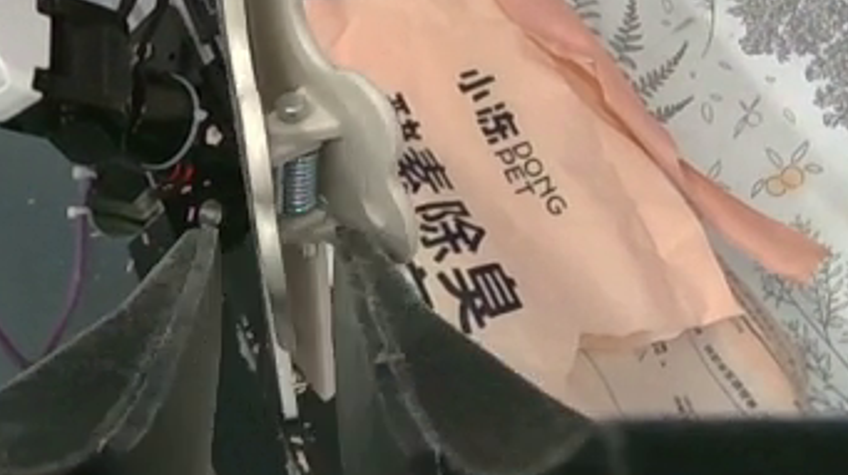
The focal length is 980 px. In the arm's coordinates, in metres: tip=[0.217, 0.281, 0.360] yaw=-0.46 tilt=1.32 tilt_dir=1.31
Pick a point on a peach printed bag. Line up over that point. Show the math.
Peach printed bag: at (565, 215)
Where the gripper would land: (277, 250)
Gap right in the picture ≈ -0.035 m (as if seen from straight overhead; perspective puts the point's pixel right of the landing spot)
Gap up in the picture ≈ 0.060 m
Picture right, in the arm's axes = (cos(yaw), sin(yaw)) = (cos(-0.46), sin(-0.46)) = (0.896, -0.444)
Picture up, in the arm's axes = (-sin(yaw), cos(yaw)) = (0.444, 0.896)
Move = gap right * picture right + gap up * picture up = -0.035 * (0.896, -0.444) + 0.060 * (0.444, 0.896) = (-0.005, 0.069) m
Target = tip + move = (0.217, 0.281) + (-0.005, 0.069) = (0.212, 0.350) m
Length of the move = sqrt((-0.005)^2 + 0.069^2) = 0.069 m
Already lined up (within 0.02 m)? 0.069 >= 0.02, so no
